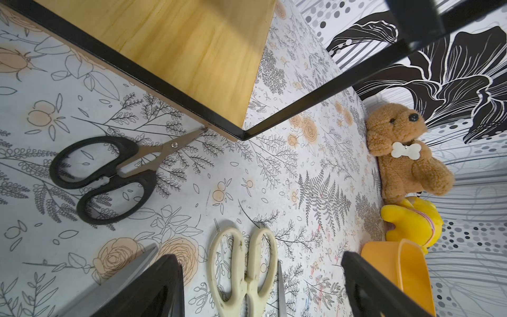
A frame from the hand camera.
* **the black scissors located at <143, 175> L/R of the fingertips:** left
* **L/R offset from the gripper to the cream scissors located at <243, 284> (meters; count right as positive):** -0.012
* **wrist image vertical delta from the tool axis to the black scissors located at <143, 175> (meters; positive means down):** -0.013
* **the black scissors located at <143, 175> forward offset from the gripper tips along the approach axis (meters):** 0.060
* **viewer distance to the cream scissors located at <243, 284> (meters):** 0.171
